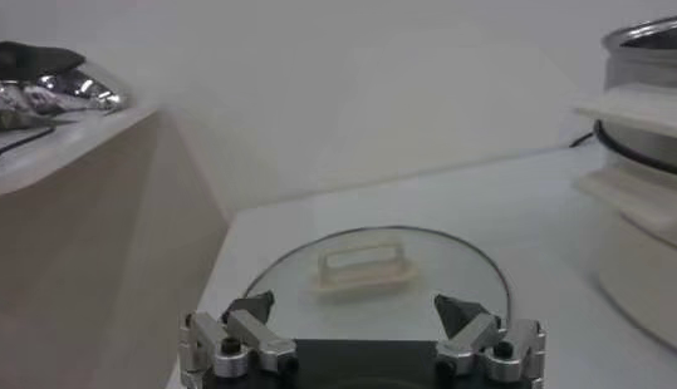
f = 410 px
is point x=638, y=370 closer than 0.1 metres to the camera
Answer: No.
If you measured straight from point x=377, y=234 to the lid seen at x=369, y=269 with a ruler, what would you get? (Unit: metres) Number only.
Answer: 0.136
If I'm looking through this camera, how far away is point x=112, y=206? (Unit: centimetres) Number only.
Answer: 69.3
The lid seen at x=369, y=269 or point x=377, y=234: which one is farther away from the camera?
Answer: point x=377, y=234
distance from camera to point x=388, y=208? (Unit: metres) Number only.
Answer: 0.606
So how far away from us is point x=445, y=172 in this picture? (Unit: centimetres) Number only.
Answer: 68.6
